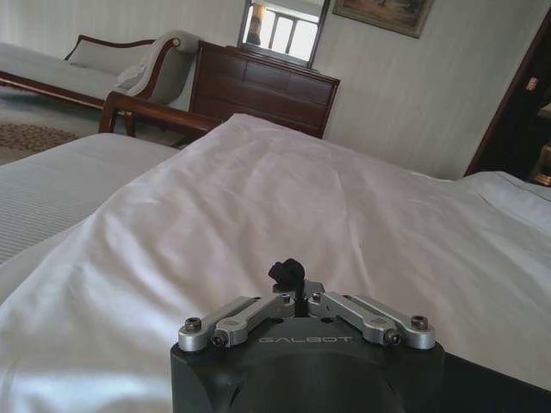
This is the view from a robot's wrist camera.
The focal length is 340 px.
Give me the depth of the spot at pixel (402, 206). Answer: 837 mm
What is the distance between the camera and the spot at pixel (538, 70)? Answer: 2899 mm
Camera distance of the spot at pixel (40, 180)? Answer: 859 mm
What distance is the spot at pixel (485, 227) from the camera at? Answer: 870 mm
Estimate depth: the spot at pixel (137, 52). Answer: 2991 mm
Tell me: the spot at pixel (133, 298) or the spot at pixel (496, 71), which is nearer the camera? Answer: the spot at pixel (133, 298)
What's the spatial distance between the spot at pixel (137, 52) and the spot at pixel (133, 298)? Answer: 3242 mm
